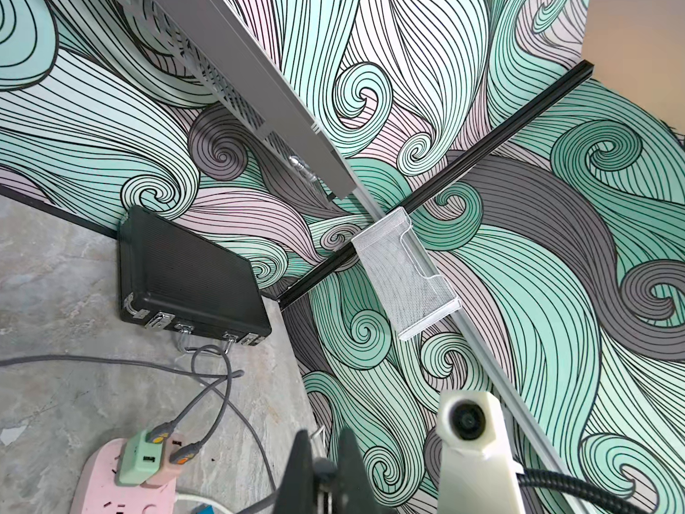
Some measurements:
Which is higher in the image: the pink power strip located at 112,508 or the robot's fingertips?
The robot's fingertips are higher in the image.
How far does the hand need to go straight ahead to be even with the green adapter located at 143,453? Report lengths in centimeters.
About 14.5 centimetres, forward only.
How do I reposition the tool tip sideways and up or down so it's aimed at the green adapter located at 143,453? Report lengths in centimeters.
19.3 centimetres to the left and 22.6 centimetres down should do it.
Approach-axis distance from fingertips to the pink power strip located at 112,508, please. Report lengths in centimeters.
Close to 11.5 centimetres.
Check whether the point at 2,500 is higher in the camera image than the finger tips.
No.
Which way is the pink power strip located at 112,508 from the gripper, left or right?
Left, I think.
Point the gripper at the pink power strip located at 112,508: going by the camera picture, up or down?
Down, in its own frame.
